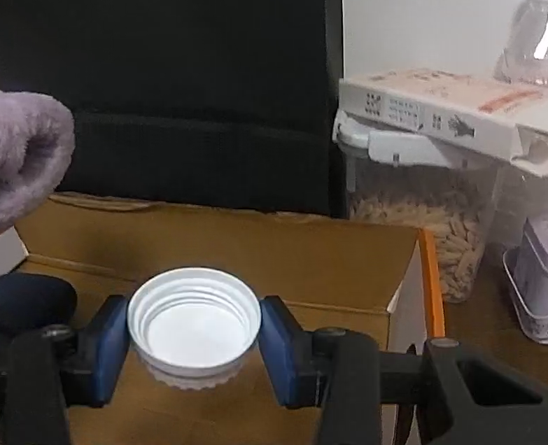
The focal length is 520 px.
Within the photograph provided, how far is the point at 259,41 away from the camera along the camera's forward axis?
0.948 ft

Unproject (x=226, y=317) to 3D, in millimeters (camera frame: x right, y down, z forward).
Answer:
(-12, 26, 138)

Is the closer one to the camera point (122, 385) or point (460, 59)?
point (122, 385)

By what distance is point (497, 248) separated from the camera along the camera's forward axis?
385mm

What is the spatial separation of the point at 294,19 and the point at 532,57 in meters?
0.19

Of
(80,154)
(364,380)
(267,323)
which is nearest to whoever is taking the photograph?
(364,380)

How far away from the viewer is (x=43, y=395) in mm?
70

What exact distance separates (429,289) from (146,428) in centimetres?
16.6

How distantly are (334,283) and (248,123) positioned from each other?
11.9 centimetres

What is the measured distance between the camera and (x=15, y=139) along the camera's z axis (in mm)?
169

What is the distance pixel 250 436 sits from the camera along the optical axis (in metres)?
0.26

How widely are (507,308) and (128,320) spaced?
31.0 cm

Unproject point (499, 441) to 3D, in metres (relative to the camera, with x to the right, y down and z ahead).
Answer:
(0.031, 0.030, 0.061)

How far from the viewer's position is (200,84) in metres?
0.31

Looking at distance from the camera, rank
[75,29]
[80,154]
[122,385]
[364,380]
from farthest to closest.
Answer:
[80,154] → [75,29] → [122,385] → [364,380]

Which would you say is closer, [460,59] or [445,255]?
[445,255]

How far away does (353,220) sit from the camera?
323 millimetres

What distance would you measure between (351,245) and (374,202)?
0.03m

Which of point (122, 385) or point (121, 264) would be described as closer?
point (122, 385)

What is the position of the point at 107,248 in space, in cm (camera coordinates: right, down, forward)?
(-12.4, 2.1, 37.5)

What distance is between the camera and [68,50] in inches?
12.73

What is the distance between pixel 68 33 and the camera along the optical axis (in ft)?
1.04

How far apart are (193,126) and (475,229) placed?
7.79 inches
